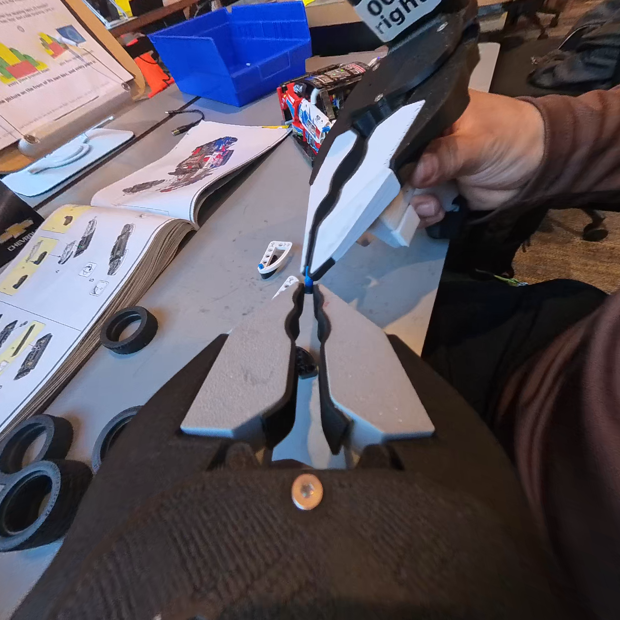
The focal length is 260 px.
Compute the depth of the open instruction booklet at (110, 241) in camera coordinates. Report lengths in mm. It's roughly 273mm from the lens.
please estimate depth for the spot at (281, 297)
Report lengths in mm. Depth: 117mm.
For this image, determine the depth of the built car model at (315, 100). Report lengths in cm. Close to 34.0cm.
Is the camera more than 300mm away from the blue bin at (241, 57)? Yes
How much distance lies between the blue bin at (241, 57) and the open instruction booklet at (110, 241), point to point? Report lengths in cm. roughly 70.9cm
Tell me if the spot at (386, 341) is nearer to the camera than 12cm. Yes
